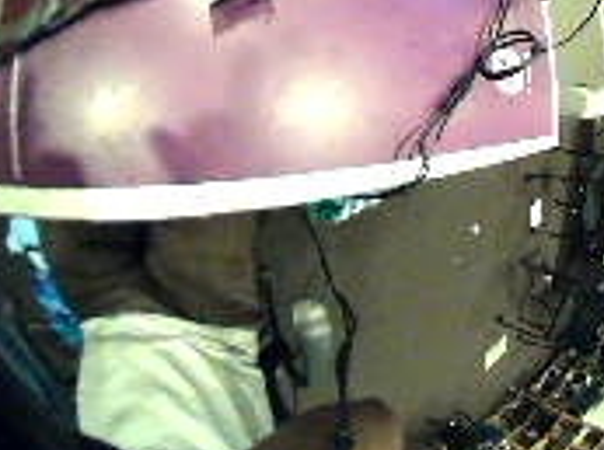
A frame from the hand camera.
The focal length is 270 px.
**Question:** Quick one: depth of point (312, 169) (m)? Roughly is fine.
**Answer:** Maybe 0.22 metres.

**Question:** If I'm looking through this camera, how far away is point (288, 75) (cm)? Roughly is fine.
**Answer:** 19 centimetres from the camera.

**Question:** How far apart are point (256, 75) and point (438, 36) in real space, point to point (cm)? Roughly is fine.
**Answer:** Roughly 19 centimetres in a straight line.

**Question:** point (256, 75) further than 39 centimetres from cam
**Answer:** No.

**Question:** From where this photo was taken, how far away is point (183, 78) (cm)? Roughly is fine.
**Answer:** About 17 centimetres from the camera.

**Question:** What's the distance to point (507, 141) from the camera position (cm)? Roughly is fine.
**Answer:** Estimated at 27 centimetres.

